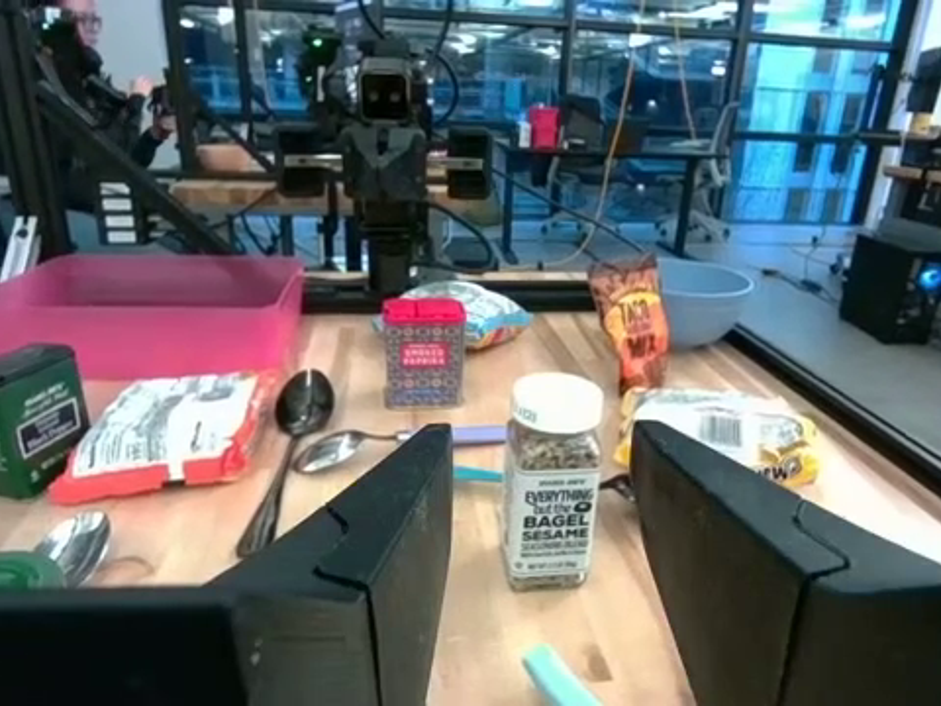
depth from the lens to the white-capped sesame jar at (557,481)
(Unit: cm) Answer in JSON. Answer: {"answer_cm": 31.2}
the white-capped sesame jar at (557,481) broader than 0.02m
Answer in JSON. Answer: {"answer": true}
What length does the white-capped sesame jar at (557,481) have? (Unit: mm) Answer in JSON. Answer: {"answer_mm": 111}
